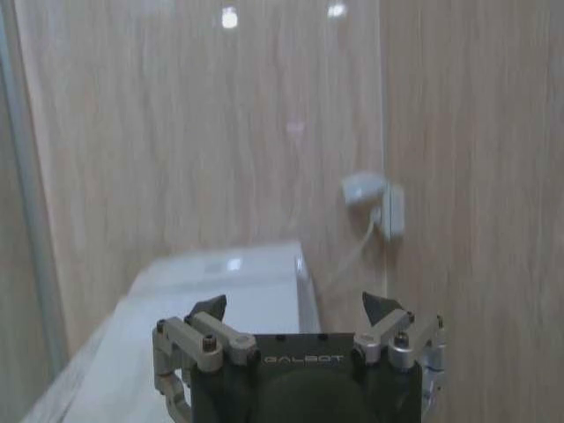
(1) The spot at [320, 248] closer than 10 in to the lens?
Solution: No
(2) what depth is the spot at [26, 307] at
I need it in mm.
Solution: 794
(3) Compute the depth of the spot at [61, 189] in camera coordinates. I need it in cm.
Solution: 80.8
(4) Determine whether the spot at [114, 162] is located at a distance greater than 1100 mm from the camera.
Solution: No
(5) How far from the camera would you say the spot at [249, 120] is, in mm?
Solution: 810
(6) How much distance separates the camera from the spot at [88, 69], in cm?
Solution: 78.6
